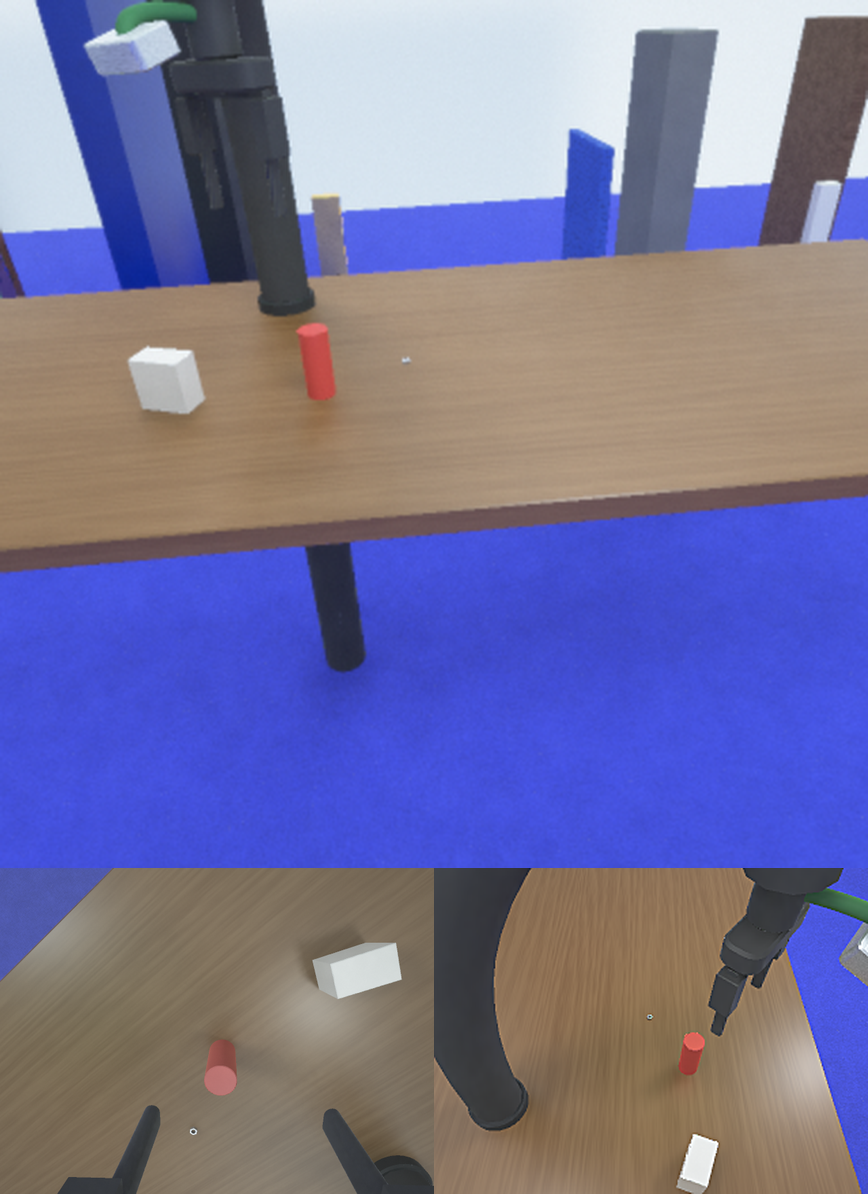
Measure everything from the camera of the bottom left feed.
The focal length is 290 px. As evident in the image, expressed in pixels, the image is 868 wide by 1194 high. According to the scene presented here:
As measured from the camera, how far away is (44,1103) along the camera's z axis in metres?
0.417

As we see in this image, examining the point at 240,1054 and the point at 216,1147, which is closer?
the point at 240,1054

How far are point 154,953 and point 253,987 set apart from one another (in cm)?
12.5

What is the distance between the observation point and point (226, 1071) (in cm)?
29.9

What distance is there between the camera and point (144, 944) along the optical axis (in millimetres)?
348

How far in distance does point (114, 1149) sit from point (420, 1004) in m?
0.457

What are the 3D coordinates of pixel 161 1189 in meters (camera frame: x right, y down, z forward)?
(-0.085, 0.243, 0.453)

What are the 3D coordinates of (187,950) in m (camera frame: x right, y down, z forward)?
(-0.035, -0.096, 0.348)

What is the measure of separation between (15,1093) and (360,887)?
1.685ft

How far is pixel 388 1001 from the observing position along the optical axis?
1.170 ft

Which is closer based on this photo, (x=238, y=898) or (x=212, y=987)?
(x=238, y=898)

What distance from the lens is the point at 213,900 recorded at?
0.331 meters

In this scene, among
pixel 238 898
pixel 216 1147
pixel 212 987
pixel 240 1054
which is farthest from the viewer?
pixel 216 1147

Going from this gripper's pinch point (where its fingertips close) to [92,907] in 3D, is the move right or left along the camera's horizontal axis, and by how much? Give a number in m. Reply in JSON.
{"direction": "left", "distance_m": 0.156}

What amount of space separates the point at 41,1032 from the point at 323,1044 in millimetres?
368

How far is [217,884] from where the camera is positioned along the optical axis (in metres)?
0.327

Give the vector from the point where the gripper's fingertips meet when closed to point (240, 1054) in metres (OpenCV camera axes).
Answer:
(0.018, -0.014, 0.232)

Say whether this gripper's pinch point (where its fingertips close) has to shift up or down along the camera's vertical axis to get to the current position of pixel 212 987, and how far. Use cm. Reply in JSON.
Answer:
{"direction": "up", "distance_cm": 9.9}

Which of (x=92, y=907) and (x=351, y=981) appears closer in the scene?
(x=351, y=981)

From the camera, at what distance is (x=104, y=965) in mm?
357

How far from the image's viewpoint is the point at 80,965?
358mm

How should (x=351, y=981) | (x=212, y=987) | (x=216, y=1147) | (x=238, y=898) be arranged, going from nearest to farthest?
(x=351, y=981), (x=238, y=898), (x=212, y=987), (x=216, y=1147)

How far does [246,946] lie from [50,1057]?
296 mm

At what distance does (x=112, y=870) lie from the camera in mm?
327

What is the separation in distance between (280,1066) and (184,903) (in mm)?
233

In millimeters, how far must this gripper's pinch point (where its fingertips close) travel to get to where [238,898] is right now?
264

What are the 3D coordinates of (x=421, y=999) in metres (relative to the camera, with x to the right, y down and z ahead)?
(0.247, -0.037, 0.354)
